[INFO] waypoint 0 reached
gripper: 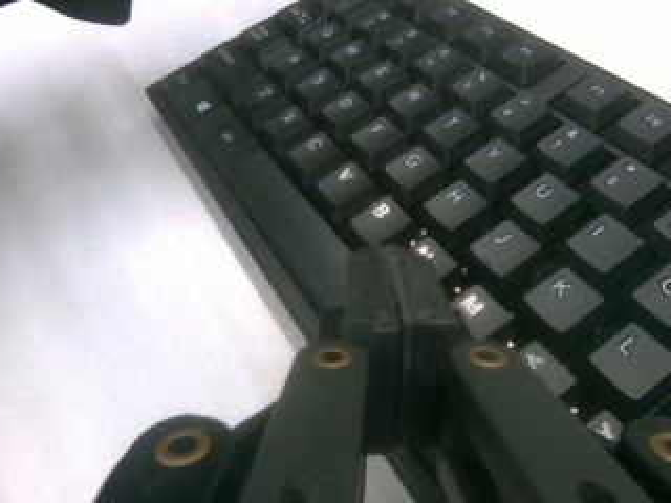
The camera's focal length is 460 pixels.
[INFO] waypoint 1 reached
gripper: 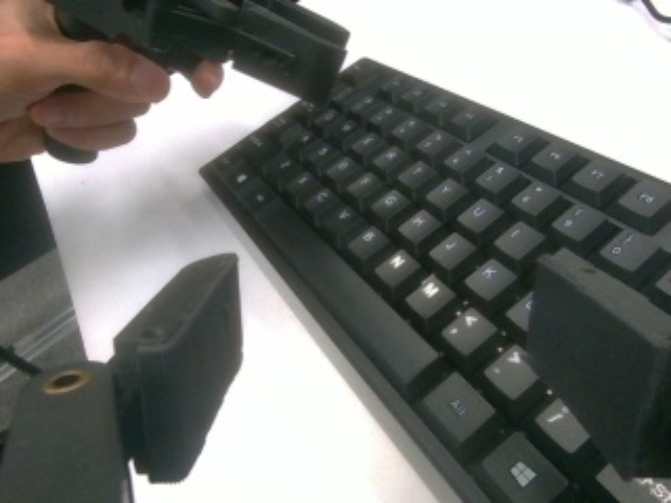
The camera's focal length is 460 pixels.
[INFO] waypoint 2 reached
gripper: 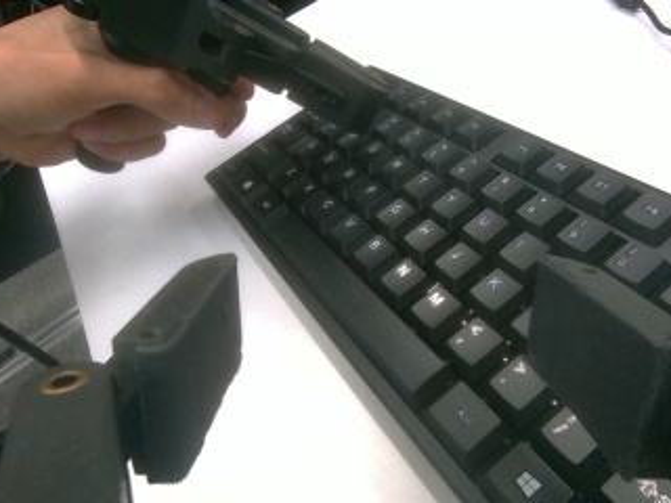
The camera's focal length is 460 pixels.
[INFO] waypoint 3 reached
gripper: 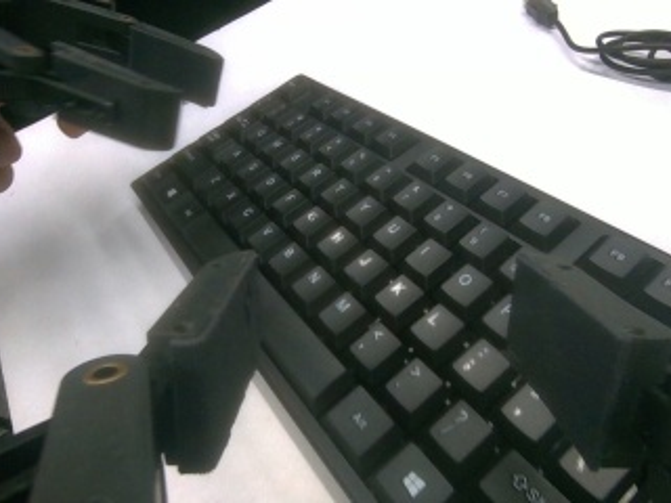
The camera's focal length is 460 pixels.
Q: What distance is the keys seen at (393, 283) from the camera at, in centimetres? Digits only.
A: 16.6
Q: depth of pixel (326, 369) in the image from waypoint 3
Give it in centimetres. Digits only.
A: 15.3
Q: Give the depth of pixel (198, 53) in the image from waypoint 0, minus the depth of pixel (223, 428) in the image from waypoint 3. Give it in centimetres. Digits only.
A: 16.0
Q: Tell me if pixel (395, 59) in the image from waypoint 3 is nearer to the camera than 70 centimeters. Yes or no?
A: yes
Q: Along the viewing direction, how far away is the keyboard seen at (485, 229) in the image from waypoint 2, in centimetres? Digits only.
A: 17.5
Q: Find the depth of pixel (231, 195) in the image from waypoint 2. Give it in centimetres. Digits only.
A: 25.1
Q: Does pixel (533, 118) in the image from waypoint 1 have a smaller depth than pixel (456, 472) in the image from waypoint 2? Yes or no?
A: no
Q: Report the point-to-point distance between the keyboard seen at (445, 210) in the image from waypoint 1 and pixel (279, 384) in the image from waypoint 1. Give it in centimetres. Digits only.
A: 9.6
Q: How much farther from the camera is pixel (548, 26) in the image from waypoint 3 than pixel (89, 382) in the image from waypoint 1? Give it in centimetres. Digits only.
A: 23.1
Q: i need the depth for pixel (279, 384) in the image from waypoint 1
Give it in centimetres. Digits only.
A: 18.0
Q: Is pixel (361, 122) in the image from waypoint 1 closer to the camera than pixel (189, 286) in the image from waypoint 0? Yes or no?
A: no
